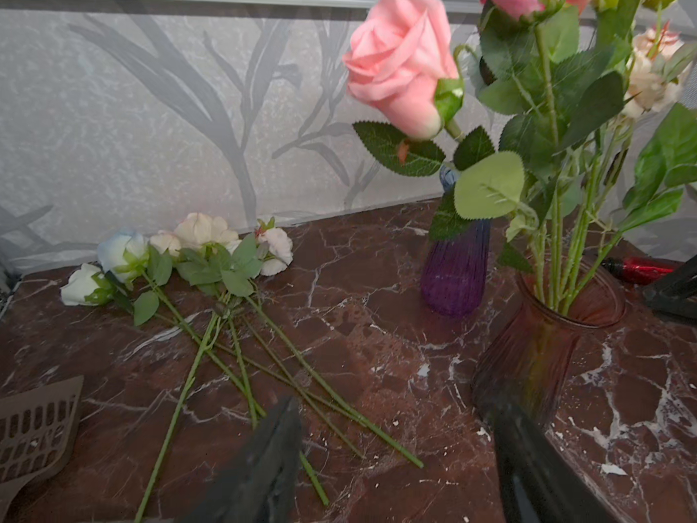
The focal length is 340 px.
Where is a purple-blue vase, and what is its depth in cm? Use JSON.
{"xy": [455, 265], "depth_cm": 49.2}
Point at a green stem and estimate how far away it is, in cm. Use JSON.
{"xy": [213, 328], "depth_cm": 48.0}
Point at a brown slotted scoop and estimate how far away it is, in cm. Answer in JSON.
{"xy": [23, 440], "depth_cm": 37.2}
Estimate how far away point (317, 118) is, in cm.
64.8
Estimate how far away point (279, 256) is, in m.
0.584
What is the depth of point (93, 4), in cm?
44.2
